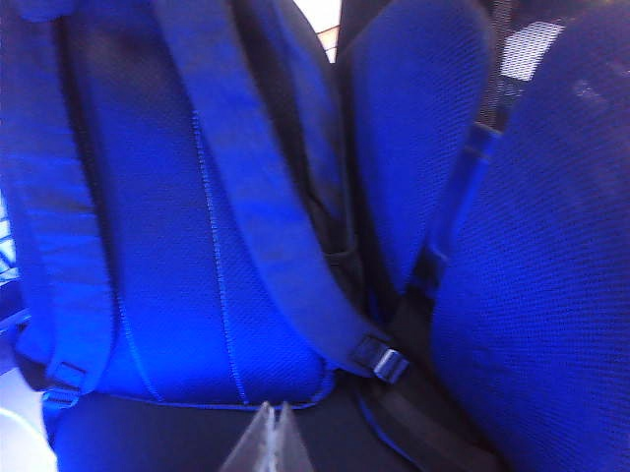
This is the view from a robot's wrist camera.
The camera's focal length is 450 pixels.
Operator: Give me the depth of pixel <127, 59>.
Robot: Roughly 345 millimeters
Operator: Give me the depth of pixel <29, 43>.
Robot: Roughly 328 millimeters
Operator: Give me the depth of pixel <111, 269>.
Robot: Roughly 408 millimeters
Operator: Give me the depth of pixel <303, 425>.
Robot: Roughly 452 millimeters
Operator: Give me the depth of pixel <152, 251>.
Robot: Roughly 401 millimeters
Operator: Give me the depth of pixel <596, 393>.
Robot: Roughly 270 millimeters
